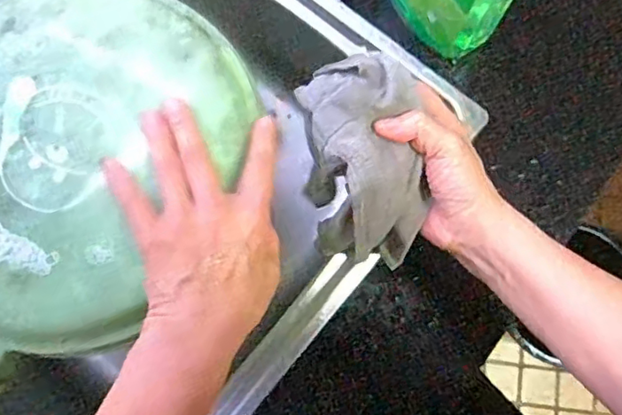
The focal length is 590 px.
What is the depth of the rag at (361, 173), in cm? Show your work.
Opposite edges: (363, 53), (391, 269)
Real size ≈ 15.3 cm
Size in pixels = sqrt((391 - 363)^2 + (269 - 53)^2) = 218 px
Distance = focal length * real size / size in pixels = 590 * 15.3 / 218 = 41.4 cm
